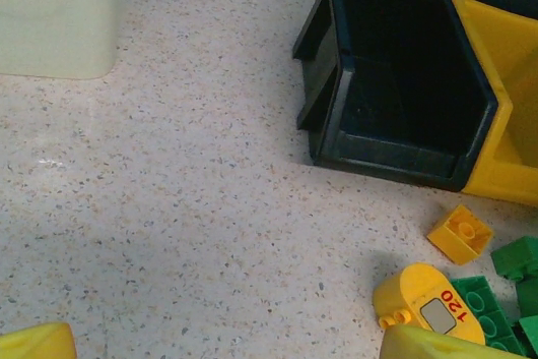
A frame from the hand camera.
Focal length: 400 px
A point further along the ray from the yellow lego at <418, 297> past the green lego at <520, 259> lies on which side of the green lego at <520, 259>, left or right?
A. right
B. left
A
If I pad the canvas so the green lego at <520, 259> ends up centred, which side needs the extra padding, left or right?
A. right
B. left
A
